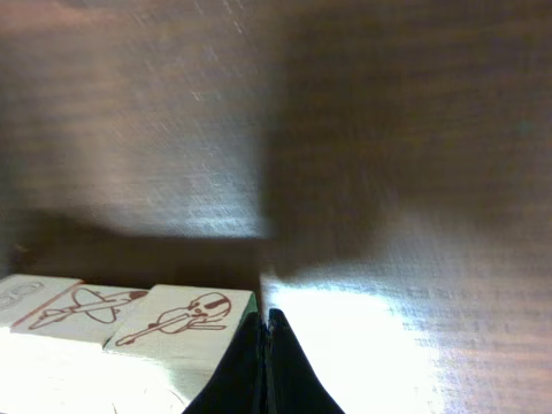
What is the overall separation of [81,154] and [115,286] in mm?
44

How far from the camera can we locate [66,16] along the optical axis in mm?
104

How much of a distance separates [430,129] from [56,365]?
11.4 centimetres

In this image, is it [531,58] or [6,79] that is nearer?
[531,58]

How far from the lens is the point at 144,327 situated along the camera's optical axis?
9.8 centimetres

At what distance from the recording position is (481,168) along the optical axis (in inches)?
3.73

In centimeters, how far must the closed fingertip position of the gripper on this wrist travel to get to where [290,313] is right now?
2.2

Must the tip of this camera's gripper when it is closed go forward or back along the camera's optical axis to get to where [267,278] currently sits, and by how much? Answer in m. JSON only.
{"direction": "forward", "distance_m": 0.018}

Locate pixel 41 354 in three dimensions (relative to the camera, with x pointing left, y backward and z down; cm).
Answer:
(6.2, -9.4, 3.9)

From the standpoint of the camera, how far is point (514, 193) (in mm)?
95

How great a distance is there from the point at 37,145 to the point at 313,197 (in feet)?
0.296

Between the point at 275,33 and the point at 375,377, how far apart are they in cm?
10.3

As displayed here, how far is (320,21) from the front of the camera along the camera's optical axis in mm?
93

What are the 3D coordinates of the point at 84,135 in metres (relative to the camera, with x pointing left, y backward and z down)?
(0.060, -0.112, -0.022)

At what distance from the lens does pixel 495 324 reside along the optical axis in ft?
0.342

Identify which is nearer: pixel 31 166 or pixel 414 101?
pixel 414 101

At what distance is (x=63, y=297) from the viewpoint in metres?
0.112

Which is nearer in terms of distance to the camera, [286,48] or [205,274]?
[286,48]

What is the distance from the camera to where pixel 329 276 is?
109mm

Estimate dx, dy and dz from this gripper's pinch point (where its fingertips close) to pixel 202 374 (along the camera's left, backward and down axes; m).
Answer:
(0.011, 0.009, 0.004)

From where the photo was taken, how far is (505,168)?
0.308ft

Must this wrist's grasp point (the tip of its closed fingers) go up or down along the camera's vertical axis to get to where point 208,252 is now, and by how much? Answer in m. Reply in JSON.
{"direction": "up", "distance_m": 0.020}

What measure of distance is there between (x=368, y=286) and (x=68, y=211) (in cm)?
9.8

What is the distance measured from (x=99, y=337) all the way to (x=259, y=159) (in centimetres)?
6.3

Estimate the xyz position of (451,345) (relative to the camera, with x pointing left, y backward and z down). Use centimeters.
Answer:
(-4.9, -10.8, 3.9)
